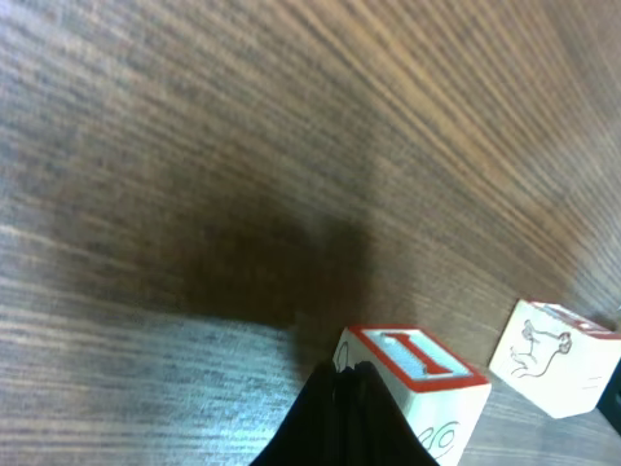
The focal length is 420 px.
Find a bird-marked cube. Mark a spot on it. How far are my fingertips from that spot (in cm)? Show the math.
Where the fingertips would meet: pixel (346, 382), depth ≈ 9.5 cm
Bird-marked cube: pixel (440, 388), depth ≈ 9.5 cm
Ahead = object depth - fingertip depth = 9.5 - 9.5 = 0.0 cm
Right of the fingertips ≈ 2.1 cm
Down from the fingertips ≈ 0.1 cm
Distance = sqrt(ahead^2 + right^2 + down^2) = sqrt(0.0^2 + 2.1^2 + 0.1^2) = 2.1 cm
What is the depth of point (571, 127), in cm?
13.8
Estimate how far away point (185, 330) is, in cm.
8.9
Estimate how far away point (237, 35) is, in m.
0.075
